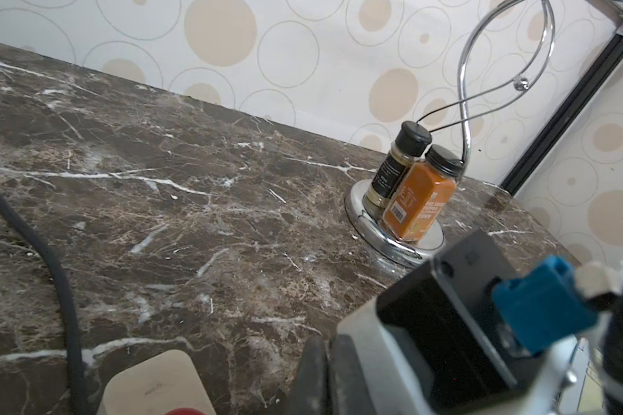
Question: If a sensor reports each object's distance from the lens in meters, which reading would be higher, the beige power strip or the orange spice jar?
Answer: the orange spice jar

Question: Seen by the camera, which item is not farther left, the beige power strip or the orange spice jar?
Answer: the orange spice jar

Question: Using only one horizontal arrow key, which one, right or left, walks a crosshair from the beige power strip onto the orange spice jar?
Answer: right

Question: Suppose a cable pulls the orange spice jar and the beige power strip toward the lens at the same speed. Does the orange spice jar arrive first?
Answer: no

